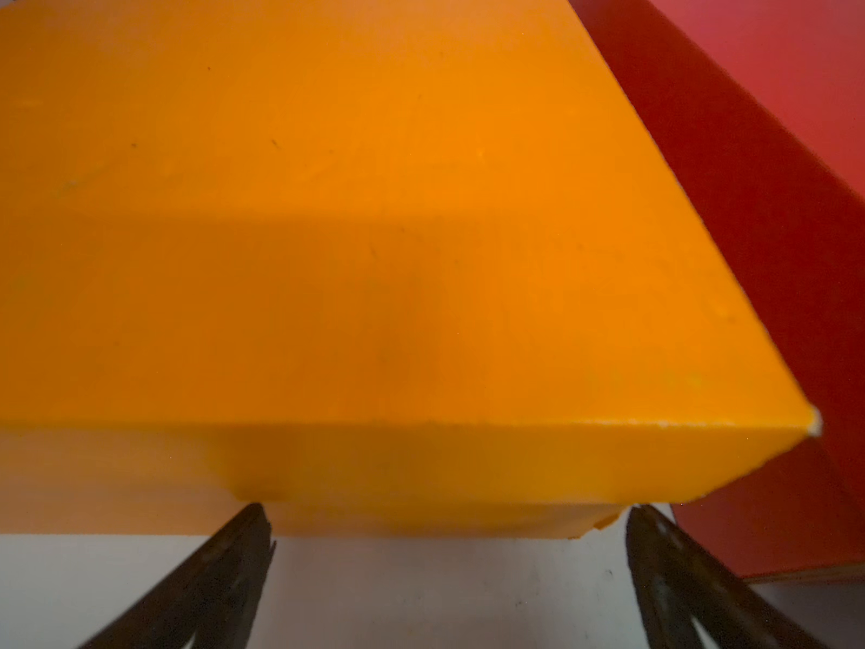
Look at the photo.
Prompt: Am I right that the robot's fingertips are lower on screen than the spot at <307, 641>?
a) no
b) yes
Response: a

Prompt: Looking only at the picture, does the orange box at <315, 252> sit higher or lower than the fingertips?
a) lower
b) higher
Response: b

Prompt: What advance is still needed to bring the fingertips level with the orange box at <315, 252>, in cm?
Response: 1.3 centimeters

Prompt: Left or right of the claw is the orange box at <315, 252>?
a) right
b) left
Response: b

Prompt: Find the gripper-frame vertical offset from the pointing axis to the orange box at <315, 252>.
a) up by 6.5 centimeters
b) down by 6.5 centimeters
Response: a

